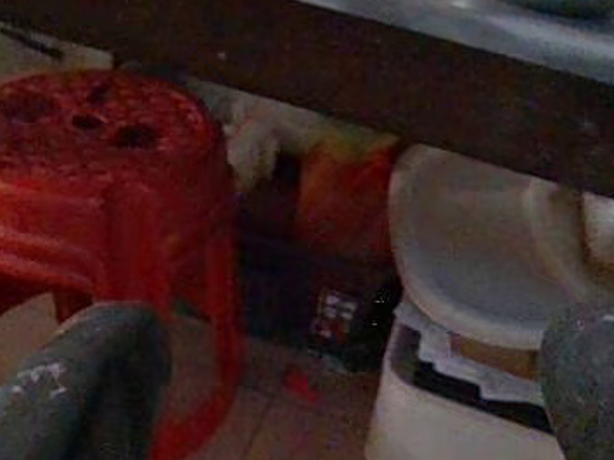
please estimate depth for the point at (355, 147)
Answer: 918 millimetres
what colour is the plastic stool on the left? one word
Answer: Red
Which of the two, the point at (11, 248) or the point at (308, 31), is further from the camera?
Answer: the point at (11, 248)
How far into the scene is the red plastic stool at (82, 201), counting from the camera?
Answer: 655 millimetres
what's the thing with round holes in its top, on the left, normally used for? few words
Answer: sitting on
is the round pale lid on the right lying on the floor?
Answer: No, it's leaning on top of the white bin.
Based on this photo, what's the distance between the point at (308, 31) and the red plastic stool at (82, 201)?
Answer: 319 millimetres
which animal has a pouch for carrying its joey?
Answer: A kangaroo carries its joey in a pouch.
